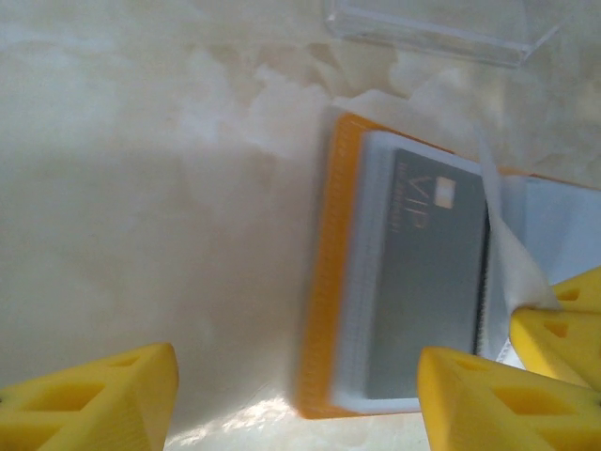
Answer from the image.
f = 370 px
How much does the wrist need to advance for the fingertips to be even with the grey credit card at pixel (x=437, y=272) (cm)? About 5 cm, forward only.
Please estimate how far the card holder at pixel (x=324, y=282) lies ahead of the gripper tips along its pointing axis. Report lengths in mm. 37 mm or so.
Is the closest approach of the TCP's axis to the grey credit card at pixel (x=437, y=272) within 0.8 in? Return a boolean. false
